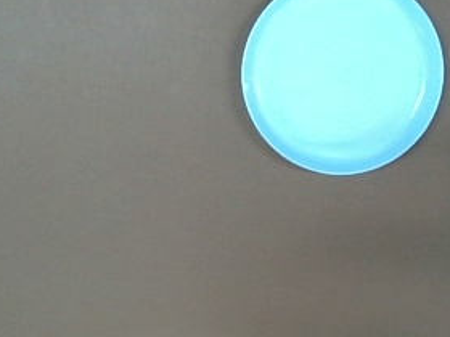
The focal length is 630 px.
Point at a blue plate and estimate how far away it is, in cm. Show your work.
Pixel: (343, 66)
Edges: (270, 145), (415, 1)
Apparent size = sqrt((415 - 270)^2 + (145 - 1)^2) = 204 px
Physical size: about 18.7 cm
Distance from the camera = focal length * physical size / apparent size = 630 * 18.7 / 204 = 57.8 cm
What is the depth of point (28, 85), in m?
0.596
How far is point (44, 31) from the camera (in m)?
0.586
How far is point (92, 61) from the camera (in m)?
0.591
